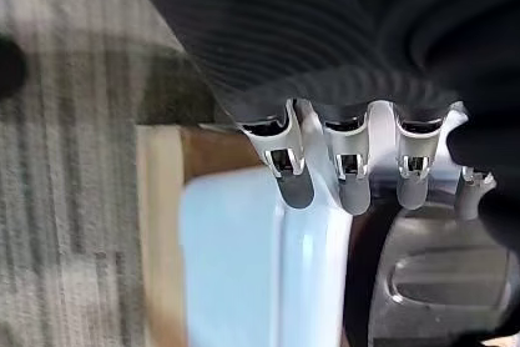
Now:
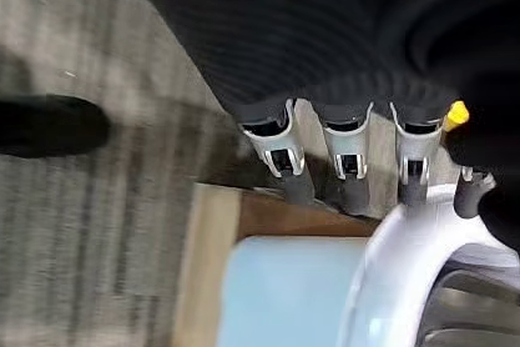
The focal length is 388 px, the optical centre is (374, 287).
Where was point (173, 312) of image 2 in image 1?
[141, 266]
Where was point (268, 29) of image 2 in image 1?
on the gripper
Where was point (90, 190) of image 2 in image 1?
[24, 146]
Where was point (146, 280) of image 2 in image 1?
[105, 236]
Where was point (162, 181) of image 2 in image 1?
[99, 128]
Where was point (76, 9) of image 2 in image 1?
out of view
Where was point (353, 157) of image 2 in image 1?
on the gripper
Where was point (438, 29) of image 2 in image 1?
on the gripper
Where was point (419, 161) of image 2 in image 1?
on the gripper
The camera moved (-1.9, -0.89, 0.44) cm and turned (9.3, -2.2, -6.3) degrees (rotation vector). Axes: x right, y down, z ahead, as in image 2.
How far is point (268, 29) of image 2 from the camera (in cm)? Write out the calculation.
In image 1: it moves with the camera, so can't triangulate
Estimated depth ≈ 6.4 cm
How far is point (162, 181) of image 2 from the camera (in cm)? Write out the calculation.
In image 1: (99, 128)
Lens distortion: small
Without the rotation = (99, 128) rotated by (-9.3, 2.2, 6.3) degrees = (149, 175)
Shift in x = 149 − 162 = -13 px
Pixels from centre = 149 − 374 = -225 px
Depth = (focal length × move right − pixels from centre × move ahead) / shift = (388 × (-1.9) − (-225) × 0.44) / (-13) = (-737.2 − (-99)) / (-13) = -638.2 / (-13) = 49.1 cm
